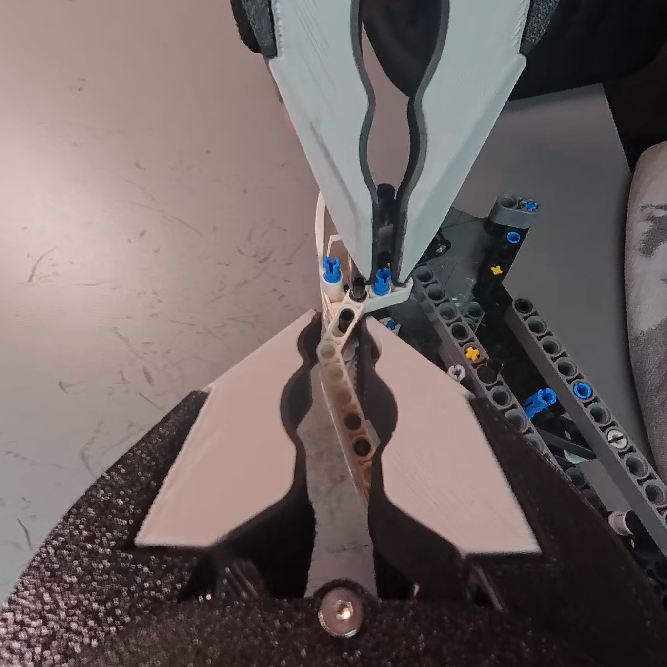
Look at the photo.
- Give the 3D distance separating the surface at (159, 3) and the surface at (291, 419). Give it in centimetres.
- 31.5 cm
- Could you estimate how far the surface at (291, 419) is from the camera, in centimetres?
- 9.5 cm
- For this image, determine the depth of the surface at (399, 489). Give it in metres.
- 0.071 m
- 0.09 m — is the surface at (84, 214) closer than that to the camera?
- no
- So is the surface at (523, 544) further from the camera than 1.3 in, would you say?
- yes
